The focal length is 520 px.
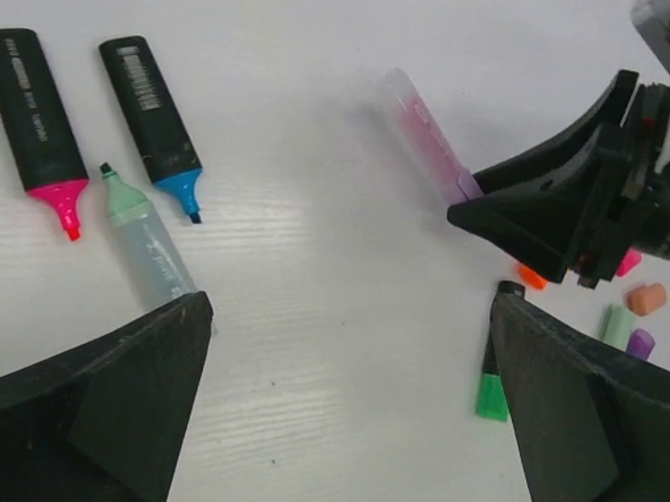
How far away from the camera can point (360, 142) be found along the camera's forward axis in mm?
338

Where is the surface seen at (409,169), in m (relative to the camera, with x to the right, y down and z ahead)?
(0.052, -0.057, 0.357)

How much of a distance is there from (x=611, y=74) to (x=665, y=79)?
0.320ft

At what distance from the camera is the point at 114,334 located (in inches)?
4.51

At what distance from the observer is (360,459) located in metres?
0.329

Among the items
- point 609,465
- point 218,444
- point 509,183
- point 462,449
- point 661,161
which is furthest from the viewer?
point 462,449

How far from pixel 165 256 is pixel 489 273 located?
0.783 feet

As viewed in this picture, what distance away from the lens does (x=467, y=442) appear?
37.2 centimetres

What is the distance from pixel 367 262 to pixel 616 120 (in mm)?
166

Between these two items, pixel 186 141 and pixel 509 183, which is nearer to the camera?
pixel 186 141

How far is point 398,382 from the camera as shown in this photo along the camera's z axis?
0.346 meters

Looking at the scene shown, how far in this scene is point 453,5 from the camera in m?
0.382

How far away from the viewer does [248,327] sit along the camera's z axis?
29.8 cm

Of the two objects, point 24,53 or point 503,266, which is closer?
point 24,53

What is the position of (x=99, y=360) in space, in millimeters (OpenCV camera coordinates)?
(-43, 20, 98)

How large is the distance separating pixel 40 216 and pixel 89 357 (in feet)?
0.595

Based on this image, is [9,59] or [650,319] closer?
[9,59]

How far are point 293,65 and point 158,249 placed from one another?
14.0 cm

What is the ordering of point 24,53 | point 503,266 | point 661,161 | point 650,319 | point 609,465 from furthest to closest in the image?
point 650,319, point 503,266, point 24,53, point 661,161, point 609,465

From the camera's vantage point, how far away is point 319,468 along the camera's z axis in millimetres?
315

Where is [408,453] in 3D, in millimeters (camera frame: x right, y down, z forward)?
(50, 138, 347)

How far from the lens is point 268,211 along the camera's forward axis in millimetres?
306

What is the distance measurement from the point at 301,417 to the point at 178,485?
0.075 meters
